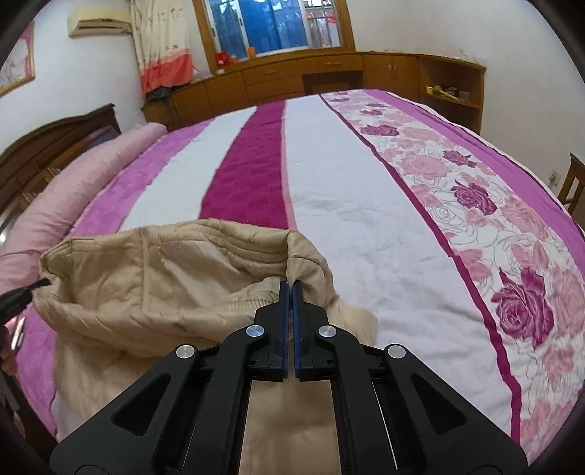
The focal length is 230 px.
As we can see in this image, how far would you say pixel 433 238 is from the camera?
26.4 centimetres

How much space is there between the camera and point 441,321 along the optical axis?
0.184 m

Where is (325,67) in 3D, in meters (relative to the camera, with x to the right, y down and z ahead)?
(0.331, -1.504, 1.588)

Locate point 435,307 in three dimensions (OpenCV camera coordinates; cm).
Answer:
(16.1, 8.2, 19.7)

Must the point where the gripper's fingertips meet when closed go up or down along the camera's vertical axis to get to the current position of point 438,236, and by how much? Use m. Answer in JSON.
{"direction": "up", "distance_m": 0.032}

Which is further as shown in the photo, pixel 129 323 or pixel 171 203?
pixel 171 203

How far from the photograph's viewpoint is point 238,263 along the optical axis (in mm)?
161

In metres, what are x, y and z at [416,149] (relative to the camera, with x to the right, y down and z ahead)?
(0.304, -0.199, 0.442)

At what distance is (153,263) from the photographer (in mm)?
169

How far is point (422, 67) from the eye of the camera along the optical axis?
1.212 meters

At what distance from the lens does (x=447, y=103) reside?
1.243 m

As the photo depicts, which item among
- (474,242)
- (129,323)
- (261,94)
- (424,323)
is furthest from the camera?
(261,94)

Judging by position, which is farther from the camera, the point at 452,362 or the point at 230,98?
the point at 230,98

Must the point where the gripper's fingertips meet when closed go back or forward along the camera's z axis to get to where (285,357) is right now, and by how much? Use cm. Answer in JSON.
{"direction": "back", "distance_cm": 6.3}

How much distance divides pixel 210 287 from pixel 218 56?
2654 mm

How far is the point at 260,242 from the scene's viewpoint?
152 millimetres

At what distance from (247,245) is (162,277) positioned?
0.086 meters

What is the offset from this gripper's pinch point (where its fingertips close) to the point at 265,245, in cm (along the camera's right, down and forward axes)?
(-1.7, -2.8, 2.2)

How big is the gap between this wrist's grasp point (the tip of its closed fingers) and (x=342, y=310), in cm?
7.0

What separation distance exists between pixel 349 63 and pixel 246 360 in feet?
7.379

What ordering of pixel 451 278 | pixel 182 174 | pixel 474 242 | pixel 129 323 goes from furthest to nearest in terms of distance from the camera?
pixel 182 174
pixel 474 242
pixel 451 278
pixel 129 323

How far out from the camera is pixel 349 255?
0.280 metres

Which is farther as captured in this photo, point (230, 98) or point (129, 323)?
point (230, 98)

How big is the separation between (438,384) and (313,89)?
2268 millimetres

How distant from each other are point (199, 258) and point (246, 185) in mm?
330

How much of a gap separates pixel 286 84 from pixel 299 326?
2.136 m

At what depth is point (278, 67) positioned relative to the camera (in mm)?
1590
